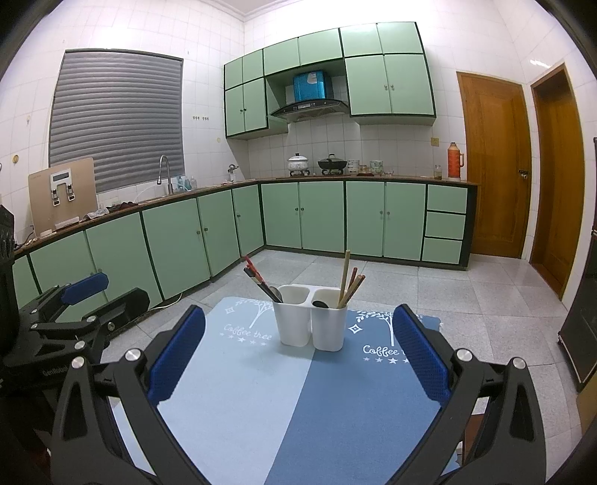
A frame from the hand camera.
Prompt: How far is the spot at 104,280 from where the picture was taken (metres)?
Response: 0.172 metres

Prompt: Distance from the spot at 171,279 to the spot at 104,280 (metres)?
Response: 1.561 metres

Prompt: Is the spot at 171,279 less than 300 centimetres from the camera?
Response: yes

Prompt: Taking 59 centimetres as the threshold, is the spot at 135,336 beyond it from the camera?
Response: yes

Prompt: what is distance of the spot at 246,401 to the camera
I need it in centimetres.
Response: 33.1 centimetres

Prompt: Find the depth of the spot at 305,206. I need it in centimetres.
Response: 223.5 centimetres

